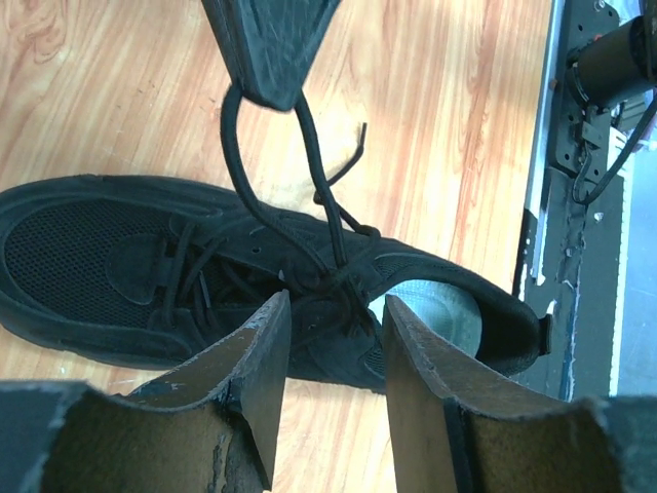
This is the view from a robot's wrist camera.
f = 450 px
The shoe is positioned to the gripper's left.
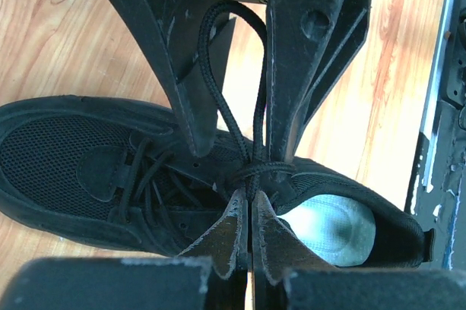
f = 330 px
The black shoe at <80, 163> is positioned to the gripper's left.
